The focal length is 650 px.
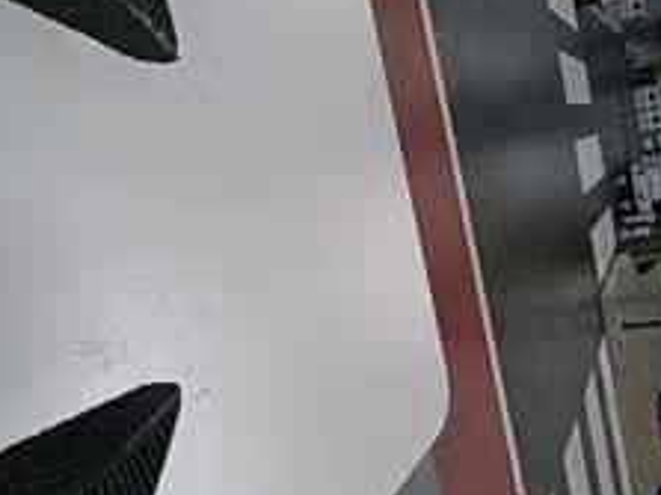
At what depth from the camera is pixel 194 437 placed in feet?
0.990

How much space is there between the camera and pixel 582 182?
646.1 cm

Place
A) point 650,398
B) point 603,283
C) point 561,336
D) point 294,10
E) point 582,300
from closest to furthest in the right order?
point 294,10 < point 561,336 < point 582,300 < point 603,283 < point 650,398

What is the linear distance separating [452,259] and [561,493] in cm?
198.7

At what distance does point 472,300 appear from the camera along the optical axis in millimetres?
3242

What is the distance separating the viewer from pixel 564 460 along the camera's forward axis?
13.727ft

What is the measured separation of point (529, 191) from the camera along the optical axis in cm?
446.2

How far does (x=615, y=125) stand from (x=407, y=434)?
34.055 ft

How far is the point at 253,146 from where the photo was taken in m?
0.369

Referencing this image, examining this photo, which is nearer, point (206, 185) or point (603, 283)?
point (206, 185)

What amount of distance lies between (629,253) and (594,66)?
105.68 inches

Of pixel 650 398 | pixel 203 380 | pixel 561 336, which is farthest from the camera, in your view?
pixel 650 398

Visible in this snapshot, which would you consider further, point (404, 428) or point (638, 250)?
point (638, 250)

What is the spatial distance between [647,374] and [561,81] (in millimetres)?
4177

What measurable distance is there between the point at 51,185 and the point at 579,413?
5.052 metres

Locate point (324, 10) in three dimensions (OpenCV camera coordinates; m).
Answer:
(-0.003, -0.167, 0.452)

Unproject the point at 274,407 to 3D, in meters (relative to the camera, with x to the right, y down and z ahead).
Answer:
(-0.028, 0.084, 0.354)

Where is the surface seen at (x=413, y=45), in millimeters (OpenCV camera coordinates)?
(397, -960, 3000)

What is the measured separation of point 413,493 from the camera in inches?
97.24

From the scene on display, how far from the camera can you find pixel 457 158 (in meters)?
3.314

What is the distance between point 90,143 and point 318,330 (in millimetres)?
174

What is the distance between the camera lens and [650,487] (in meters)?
7.070

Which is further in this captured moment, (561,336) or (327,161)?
(561,336)
